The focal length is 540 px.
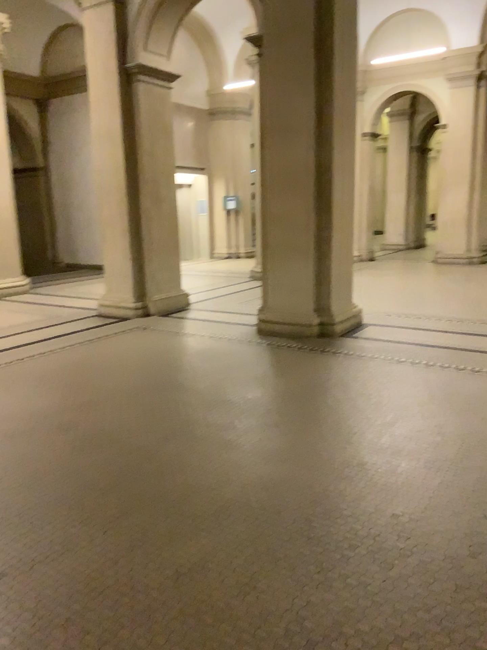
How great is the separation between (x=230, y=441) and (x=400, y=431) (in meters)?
1.06

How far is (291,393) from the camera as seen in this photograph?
4.11 meters

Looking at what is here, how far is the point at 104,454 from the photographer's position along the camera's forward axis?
3135 mm

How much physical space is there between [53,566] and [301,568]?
988 millimetres

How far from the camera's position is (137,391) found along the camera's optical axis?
4.21 meters

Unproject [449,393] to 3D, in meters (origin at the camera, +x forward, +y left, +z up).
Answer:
(4.01, -1.53, -0.56)

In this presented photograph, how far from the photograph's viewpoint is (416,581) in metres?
2.01

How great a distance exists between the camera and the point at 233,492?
2.68m

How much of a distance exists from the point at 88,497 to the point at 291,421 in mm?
1434

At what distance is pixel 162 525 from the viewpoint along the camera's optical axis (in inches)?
94.9

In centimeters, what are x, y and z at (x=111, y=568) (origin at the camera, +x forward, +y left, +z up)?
(213, 52, -99)

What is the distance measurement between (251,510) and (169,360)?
102 inches

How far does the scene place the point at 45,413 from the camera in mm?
3797

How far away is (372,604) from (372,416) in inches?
71.4

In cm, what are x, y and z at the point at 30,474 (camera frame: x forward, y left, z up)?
(292, 115, -85)

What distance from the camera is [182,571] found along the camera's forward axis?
210cm

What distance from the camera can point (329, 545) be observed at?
2.23 metres

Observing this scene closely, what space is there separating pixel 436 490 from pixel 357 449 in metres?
0.57
